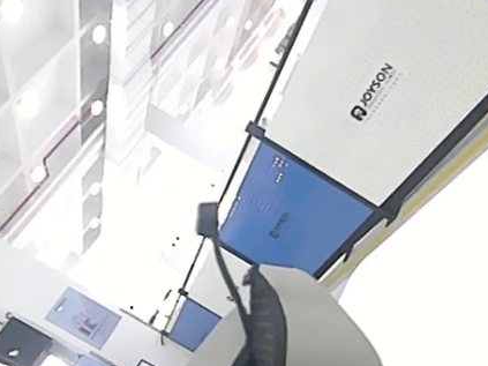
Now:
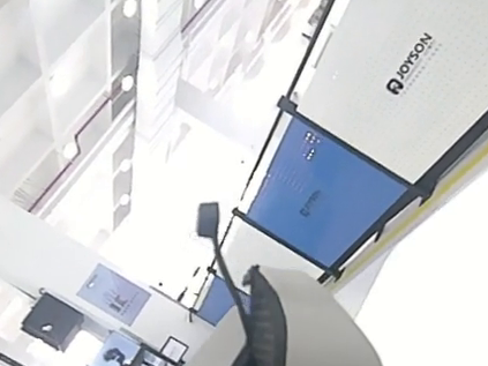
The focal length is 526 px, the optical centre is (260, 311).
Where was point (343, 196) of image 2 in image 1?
[311, 218]
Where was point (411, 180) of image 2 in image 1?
[376, 202]
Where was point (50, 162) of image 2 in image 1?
[17, 185]
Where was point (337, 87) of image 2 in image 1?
[303, 113]
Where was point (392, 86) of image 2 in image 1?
[356, 112]
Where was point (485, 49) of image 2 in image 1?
[443, 78]
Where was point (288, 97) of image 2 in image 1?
[256, 122]
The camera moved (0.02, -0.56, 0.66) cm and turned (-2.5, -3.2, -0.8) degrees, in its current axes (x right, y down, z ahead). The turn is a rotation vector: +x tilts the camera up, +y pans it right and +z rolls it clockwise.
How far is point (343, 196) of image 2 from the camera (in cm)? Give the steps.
In image 1: (311, 218)
Lens distortion: small
With the camera's turn undone = (311, 218) rotated by (2.5, 3.2, 0.8) degrees = (343, 194)
Shift in y = 194 - 196 = -2 px, too small to triangulate
Estimated depth ≈ 348.2 cm
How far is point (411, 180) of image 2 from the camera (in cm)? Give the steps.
In image 1: (376, 202)
Lens distortion: small
With the camera's turn undone = (376, 202) rotated by (2.5, 3.2, 0.8) degrees = (410, 178)
Shift in y = 178 - 180 = -2 px, too small to triangulate
Estimated depth ≈ 309.9 cm
